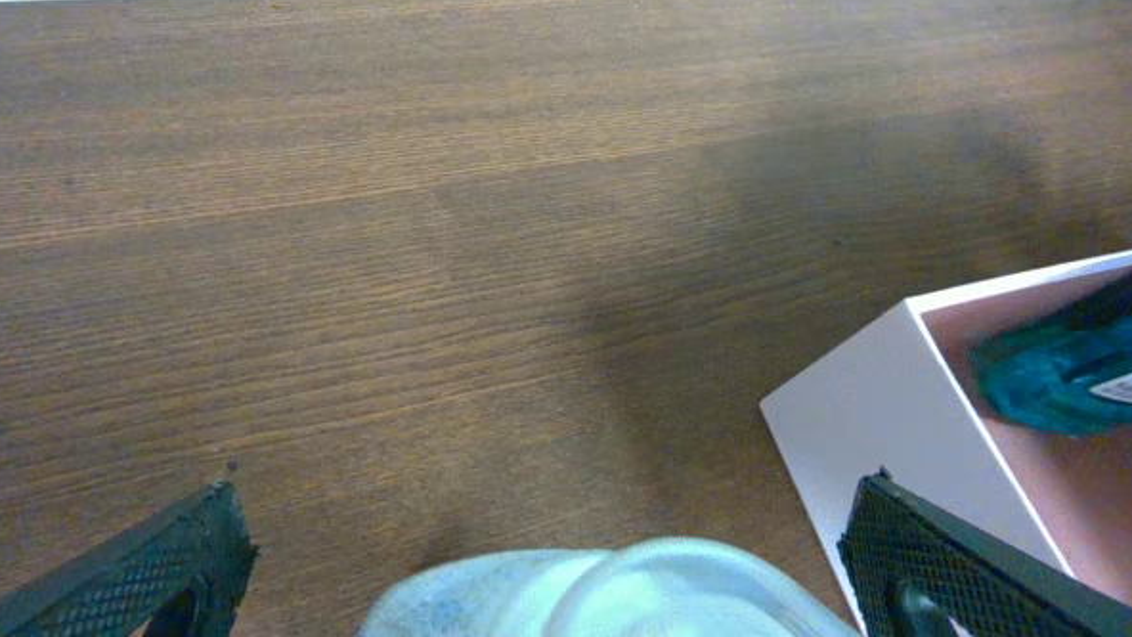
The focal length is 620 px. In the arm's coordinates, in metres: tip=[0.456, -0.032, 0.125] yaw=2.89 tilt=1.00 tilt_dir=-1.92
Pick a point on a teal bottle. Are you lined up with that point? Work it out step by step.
Teal bottle: at (1071, 368)
Going straight down, the gripper lands at: (487, 595)
Offset right in the image ≈ 0.230 m
Offset up in the image ≈ 0.085 m
Image right, in the arm's axes = (cos(yaw), sin(yaw)) = (cos(2.89), sin(2.89)) = (-0.969, 0.249)
Image up, in the arm's axes = (-sin(yaw), cos(yaw)) = (-0.249, -0.969)
Move = offset right × image right + offset up × image up = 0.230 × (-0.969, 0.249) + 0.085 × (-0.249, -0.969) = (-0.244, -0.025) m
New position = tip + move = (0.456, -0.032) + (-0.244, -0.025) = (0.212, -0.057) m
Length of the move = √((-0.244)² + (-0.025)²) = 0.245 m
Lined up (within 0.02 m)? 0.245 ≥ 0.02, so no
